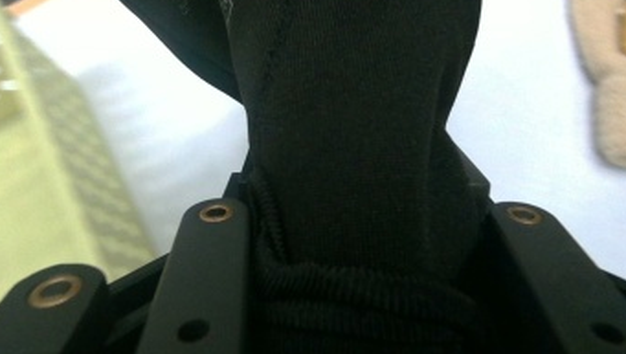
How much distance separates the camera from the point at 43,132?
0.516ft

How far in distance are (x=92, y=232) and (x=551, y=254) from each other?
0.505 feet

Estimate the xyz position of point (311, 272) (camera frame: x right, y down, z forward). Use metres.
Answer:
(0.000, 0.016, 0.067)

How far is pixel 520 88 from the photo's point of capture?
9.28 inches

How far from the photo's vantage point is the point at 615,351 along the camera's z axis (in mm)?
48

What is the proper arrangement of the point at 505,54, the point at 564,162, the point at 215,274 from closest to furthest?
the point at 215,274
the point at 564,162
the point at 505,54

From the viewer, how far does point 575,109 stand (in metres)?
0.230

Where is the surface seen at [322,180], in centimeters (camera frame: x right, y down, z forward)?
(0.2, 0.1, 7.4)

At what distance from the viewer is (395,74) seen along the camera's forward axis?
0.074 meters

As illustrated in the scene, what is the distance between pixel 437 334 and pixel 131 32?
0.910 ft

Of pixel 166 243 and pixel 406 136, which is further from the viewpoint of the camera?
pixel 166 243

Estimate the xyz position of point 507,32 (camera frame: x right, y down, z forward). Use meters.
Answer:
(0.125, -0.093, 0.248)

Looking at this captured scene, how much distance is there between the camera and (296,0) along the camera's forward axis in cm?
7.9

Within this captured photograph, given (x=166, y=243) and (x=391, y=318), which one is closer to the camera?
(x=391, y=318)

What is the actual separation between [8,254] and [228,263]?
223 millimetres

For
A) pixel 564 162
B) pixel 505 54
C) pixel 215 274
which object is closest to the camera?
pixel 215 274

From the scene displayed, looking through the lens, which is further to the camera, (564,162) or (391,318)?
(564,162)

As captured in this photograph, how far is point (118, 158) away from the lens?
23.9cm

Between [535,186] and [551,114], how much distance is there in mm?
47

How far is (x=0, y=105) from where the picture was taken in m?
0.240

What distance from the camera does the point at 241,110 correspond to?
0.798 feet

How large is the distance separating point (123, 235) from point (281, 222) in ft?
0.468

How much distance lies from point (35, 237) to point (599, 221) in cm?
30.8
